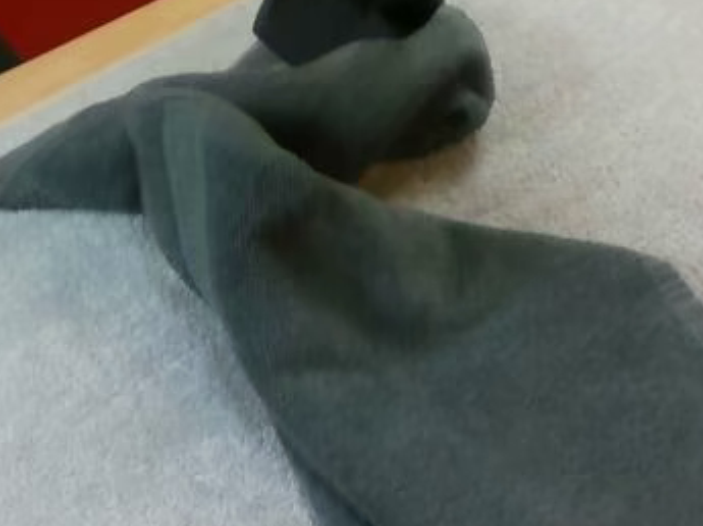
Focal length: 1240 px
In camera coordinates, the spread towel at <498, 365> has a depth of 51.3 cm.
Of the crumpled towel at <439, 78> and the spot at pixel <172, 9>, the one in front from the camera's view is the crumpled towel at <439, 78>.
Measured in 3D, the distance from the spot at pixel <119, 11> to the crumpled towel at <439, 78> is 60.6 cm.
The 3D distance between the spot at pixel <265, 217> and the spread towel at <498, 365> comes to 12.1 cm.
